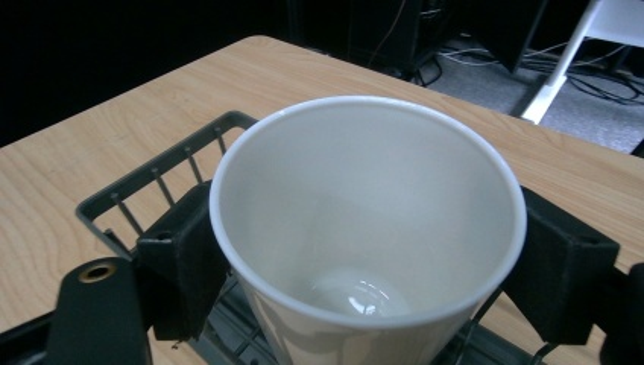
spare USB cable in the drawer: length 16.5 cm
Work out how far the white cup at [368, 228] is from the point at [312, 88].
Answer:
30.8 centimeters
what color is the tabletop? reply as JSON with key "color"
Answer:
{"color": "light brown"}
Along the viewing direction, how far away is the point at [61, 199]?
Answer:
28.0 centimeters
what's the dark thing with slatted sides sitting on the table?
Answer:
a plastic basket
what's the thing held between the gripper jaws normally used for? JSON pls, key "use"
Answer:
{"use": "holding drinks"}
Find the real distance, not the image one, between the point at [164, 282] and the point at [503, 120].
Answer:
36.9 centimeters
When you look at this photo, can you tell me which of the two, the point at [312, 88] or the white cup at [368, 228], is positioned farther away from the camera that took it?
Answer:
the point at [312, 88]
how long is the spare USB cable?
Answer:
The spare USB cable is 16.5 cm long.
